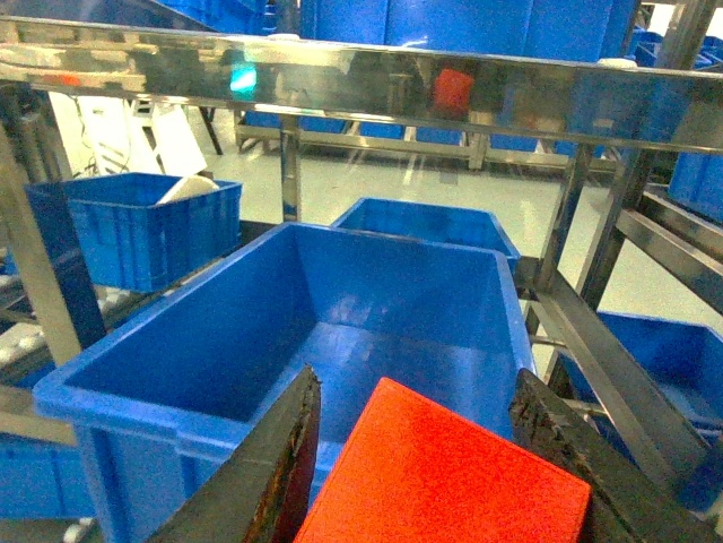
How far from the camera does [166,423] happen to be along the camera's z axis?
0.282 metres

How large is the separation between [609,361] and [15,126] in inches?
32.32

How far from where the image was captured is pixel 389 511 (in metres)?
0.064

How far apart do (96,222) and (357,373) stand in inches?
21.36

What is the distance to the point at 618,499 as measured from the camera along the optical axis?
0.063m

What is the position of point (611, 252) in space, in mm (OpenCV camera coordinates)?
(528, -65, 1003)

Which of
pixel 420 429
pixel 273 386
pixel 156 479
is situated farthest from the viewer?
pixel 273 386

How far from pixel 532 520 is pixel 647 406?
0.655 meters

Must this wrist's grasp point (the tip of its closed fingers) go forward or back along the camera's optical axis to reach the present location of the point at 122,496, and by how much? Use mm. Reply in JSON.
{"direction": "forward", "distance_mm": 236}

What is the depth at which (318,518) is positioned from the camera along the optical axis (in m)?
0.069

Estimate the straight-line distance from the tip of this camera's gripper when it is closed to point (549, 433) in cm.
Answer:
3.3

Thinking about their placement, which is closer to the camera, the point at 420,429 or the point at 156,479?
the point at 420,429

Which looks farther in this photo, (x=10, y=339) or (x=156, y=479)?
(x=10, y=339)

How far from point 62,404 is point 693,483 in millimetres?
567

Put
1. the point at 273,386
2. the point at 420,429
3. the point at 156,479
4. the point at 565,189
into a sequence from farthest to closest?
the point at 565,189
the point at 273,386
the point at 156,479
the point at 420,429

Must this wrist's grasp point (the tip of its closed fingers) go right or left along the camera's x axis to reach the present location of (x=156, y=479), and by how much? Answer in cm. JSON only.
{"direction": "left", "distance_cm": 16.2}

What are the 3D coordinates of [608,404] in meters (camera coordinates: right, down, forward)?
(0.354, 0.183, 0.682)

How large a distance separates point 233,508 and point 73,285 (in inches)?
17.97

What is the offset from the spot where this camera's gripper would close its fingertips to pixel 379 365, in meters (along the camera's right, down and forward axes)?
(0.001, 0.103, 0.582)

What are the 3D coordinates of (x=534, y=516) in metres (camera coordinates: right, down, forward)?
(0.028, 0.040, 0.078)

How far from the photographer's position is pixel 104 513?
1.127 ft

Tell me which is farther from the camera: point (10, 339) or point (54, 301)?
point (10, 339)

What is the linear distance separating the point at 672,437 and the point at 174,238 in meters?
0.857

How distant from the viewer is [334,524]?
0.065 metres

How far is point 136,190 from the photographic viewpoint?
3.780 ft

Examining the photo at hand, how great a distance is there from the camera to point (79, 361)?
33.5 cm

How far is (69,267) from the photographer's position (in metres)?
0.426
